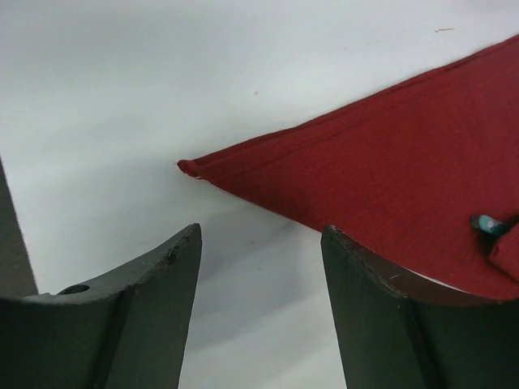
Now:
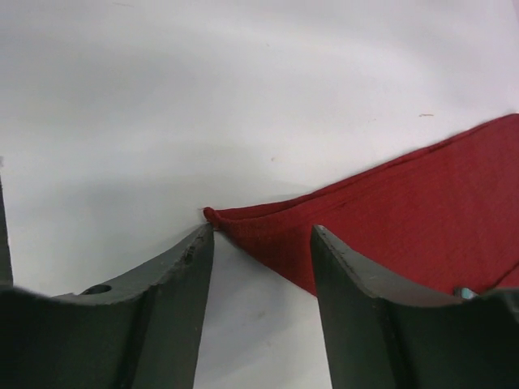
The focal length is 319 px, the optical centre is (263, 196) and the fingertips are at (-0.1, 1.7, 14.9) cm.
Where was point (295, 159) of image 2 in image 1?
[281, 91]
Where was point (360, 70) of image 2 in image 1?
out of view
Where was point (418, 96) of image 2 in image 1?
[434, 10]
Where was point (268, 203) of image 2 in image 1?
[248, 139]
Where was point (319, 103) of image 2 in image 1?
[310, 30]
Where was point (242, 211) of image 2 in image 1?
[220, 154]
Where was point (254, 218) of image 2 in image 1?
[234, 159]
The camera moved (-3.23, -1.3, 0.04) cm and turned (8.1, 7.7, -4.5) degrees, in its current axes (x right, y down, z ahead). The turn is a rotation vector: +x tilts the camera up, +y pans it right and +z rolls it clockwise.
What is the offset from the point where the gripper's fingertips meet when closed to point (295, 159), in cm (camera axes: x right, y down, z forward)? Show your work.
In image 1: (281, 91)
Lens distortion: small
Corrected for the turn = (281, 91) rotated by (-8.1, -7.7, 4.5) degrees = (244, 139)
Disparity in x = 244 - 295 = -51 px
Pixels from centre = 244 - 263 = -19 px
Depth = (focal length * move right - pixels from centre * move ahead) / disparity = (319 * (-3.23) - (-19) * 0.04) / (-51) = (-1030.37 - (-0.76)) / (-51) = -1029.61 / (-51) = 20.2 cm
Right of the camera = (x - centre x) * depth / focal length = (295 - 263) * 20.2 / 319 = 2.0 cm
Down from the camera = (y - centre y) * depth / focal length = (159 - 196) * 20.2 / 319 = -2.3 cm
Offset = (right, down, depth) - fingertips = (2.0, -2.3, 20.2) - (-0.1, 1.7, 14.9) = (2.1, -4.0, 5.3) cm
Between the fingers? no
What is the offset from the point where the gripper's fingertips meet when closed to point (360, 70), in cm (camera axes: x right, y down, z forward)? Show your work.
In image 1: out of view, so can't triangulate
Estimated depth ≈ 26.0 cm
Right of the camera ≈ 8.0 cm
Down from the camera ≈ -10.4 cm
Offset = (right, down, depth) - fingertips = (8.0, -10.4, 26.0) - (-0.1, 1.7, 14.9) = (8.1, -12.1, 11.1) cm
Between the fingers? no
